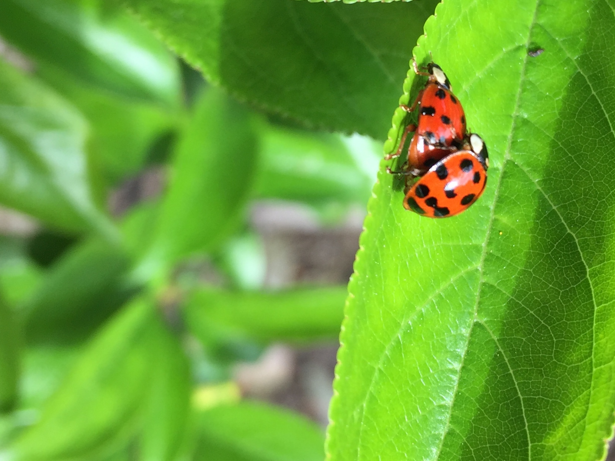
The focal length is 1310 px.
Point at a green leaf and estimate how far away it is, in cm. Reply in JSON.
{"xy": [487, 334], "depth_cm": 8.9}
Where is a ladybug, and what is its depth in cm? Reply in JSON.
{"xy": [433, 123], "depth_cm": 9.3}
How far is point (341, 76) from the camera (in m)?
0.108
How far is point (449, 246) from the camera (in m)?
0.090
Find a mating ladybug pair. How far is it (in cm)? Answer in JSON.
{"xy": [440, 151], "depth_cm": 9.2}
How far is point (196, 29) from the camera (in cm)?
10.8
